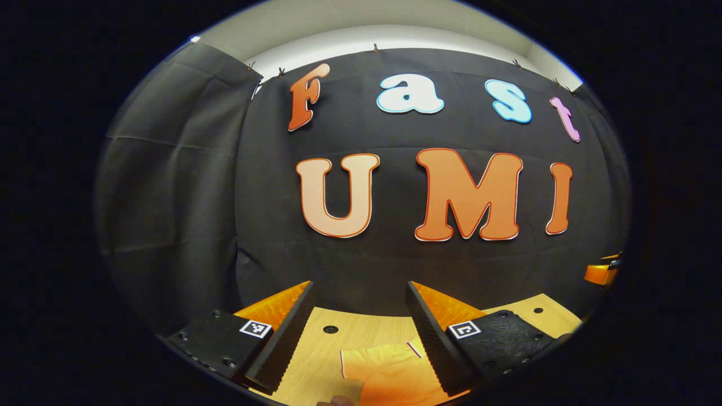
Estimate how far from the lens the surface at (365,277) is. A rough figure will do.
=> 0.63m
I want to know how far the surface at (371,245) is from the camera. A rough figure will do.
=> 0.61m
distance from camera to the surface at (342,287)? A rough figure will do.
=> 0.67m
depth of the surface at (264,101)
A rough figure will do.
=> 0.68m
